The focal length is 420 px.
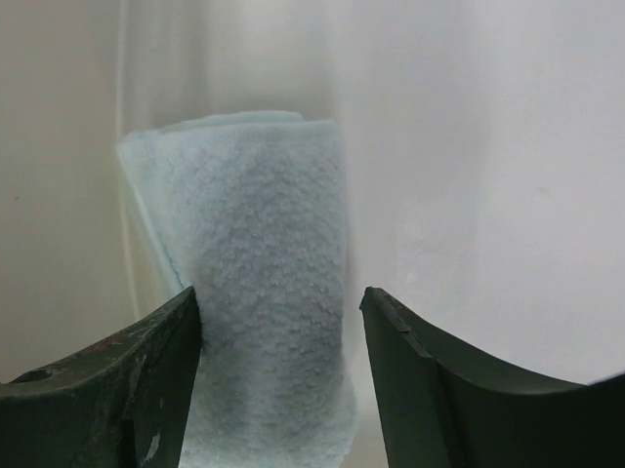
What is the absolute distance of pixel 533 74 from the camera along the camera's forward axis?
16.1 cm

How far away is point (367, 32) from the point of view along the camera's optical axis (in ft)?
0.510

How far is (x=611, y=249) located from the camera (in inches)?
6.91

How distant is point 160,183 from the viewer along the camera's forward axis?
0.423 feet

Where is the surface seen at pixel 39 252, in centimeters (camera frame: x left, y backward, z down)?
(7.5, -11.3, 0.5)

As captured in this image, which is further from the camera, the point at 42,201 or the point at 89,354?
the point at 42,201

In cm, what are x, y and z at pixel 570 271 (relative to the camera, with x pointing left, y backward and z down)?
(-10.7, -17.7, 1.6)

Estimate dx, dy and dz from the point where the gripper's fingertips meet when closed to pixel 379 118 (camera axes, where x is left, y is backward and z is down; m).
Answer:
(-0.034, -0.013, -0.065)

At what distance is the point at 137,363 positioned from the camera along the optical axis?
0.269 feet

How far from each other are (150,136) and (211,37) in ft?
0.147

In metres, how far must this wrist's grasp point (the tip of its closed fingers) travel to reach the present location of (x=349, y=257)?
0.036

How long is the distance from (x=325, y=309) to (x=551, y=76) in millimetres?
123

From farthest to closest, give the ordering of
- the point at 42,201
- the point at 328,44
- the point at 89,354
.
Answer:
1. the point at 328,44
2. the point at 42,201
3. the point at 89,354

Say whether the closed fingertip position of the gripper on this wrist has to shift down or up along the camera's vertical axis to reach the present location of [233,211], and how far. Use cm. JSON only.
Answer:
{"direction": "up", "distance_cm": 2.8}

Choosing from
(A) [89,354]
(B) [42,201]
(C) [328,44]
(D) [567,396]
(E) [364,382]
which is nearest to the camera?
(D) [567,396]

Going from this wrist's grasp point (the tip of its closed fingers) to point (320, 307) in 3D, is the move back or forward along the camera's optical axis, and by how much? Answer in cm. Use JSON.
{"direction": "back", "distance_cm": 2.0}

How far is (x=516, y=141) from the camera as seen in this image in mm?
166

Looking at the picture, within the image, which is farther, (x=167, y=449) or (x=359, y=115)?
(x=359, y=115)

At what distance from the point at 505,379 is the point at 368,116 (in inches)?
4.55

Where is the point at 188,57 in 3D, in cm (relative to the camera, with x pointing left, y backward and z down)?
(4.4, -14.8, -6.3)

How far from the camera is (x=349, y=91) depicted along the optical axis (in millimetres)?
159

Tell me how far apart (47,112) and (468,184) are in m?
0.146

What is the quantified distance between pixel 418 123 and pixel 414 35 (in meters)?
0.032

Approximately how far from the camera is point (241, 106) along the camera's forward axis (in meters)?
0.157

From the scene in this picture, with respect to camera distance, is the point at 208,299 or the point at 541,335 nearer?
the point at 208,299

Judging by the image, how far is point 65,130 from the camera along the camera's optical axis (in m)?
0.120

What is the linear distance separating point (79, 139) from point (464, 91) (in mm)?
135
